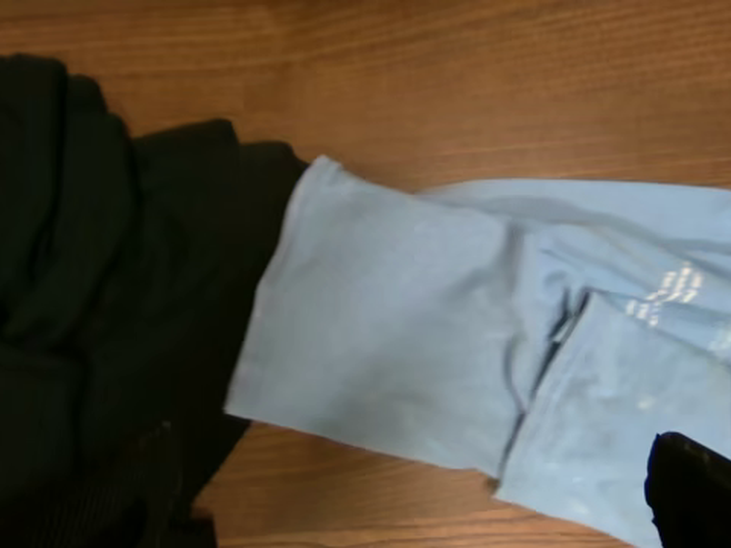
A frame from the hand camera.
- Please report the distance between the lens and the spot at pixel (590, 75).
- Approx. 34.7 cm.
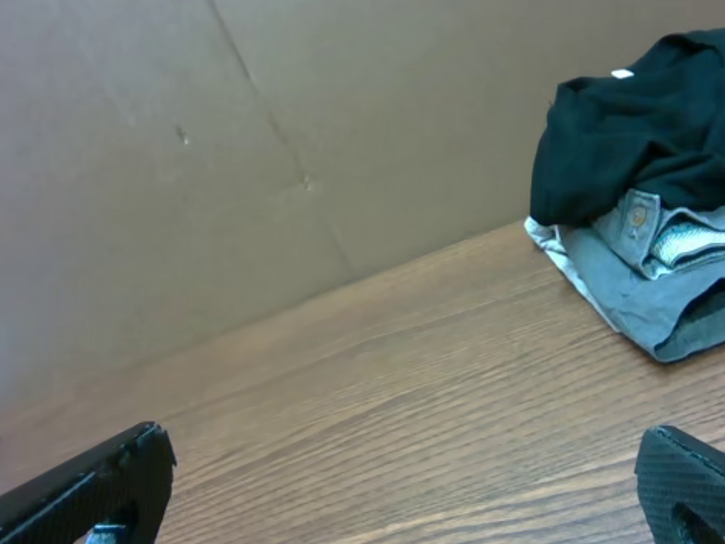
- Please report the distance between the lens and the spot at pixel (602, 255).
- Approx. 37.0 cm.
